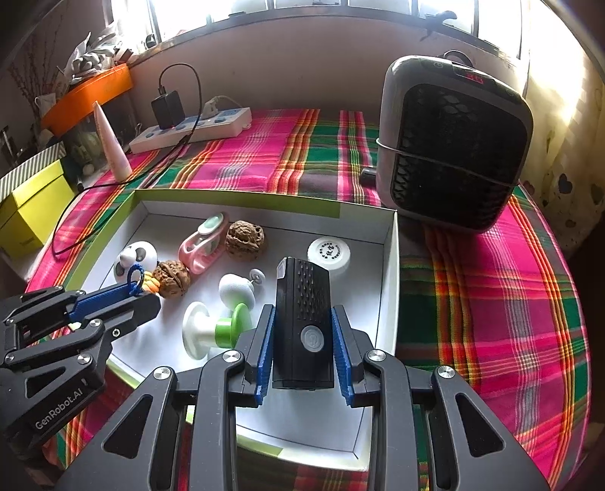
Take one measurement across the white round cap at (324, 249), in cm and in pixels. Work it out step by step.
Actual size ≈ 2.7 cm
Edges: (311, 242), (349, 262)
Apparent size = sqrt((349 - 311)^2 + (262 - 242)^2) = 43 px
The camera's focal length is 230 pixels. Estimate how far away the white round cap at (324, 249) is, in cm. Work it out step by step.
Distance = focal length * actual size / apparent size = 230 * 2.7 / 43 = 14.4 cm
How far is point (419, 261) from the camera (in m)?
0.155
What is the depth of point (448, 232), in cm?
16.9
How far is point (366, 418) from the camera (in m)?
0.097
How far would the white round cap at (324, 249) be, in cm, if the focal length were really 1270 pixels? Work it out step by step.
Distance = focal length * actual size / apparent size = 1270 * 2.7 / 43 = 79.7 cm
